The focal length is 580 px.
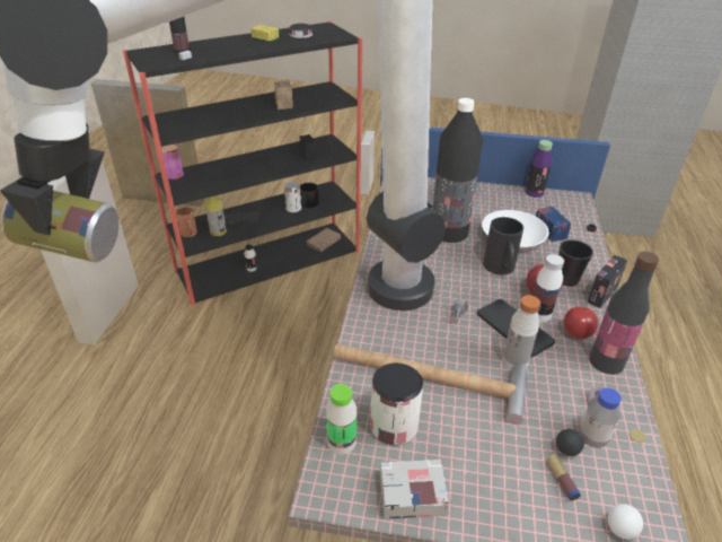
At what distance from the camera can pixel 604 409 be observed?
0.84 metres

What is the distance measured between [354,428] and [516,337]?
31.2 cm

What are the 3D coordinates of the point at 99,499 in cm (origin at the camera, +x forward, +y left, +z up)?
(176.2, 79.2, -69.3)

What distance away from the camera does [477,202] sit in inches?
56.58

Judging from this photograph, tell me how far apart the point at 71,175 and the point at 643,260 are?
80.6cm

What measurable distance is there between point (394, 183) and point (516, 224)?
1.143 feet

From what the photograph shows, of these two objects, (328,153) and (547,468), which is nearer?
(547,468)

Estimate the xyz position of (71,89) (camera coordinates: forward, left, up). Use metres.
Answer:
(0.605, 0.301, 0.189)

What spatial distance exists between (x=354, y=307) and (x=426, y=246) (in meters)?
0.19

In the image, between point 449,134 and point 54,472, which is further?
point 54,472

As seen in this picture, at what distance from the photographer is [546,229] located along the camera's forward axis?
1.29m

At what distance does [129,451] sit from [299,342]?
0.72 m

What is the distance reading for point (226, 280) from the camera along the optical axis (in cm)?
256.0

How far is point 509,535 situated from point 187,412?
1.49 meters

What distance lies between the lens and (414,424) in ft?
2.84

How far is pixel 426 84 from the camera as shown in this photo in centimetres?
87.4

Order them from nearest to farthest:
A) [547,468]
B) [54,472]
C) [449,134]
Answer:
[547,468], [449,134], [54,472]

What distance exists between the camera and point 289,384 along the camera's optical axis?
6.972ft

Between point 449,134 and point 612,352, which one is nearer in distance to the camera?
point 612,352

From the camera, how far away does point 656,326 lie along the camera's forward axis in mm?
2393

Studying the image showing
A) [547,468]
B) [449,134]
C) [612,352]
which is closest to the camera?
[547,468]

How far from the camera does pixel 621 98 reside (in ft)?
8.25

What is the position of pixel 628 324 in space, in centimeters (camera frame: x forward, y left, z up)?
(92.8, -42.9, -8.6)
